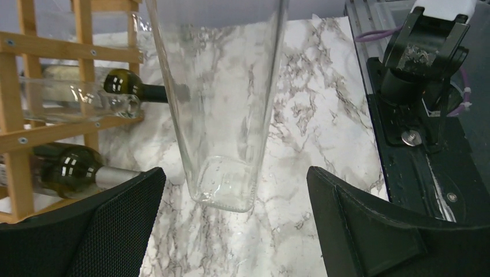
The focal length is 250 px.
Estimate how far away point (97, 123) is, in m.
0.373
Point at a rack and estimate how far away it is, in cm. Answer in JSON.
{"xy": [24, 44], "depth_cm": 26.9}
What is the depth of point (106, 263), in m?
0.087
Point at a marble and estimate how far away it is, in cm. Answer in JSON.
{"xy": [208, 242], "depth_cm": 34.5}
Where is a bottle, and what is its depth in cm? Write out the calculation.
Location: (65, 101)
Endpoints: (77, 122), (80, 82)
Apparent size = sqrt((80 - 77)**2 + (122 - 82)**2) = 40 px
Physical size ~ 5.2 cm
Distance = focal length * physical size / apparent size = 250 * 5.2 / 40 = 32.5 cm
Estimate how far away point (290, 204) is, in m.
0.359
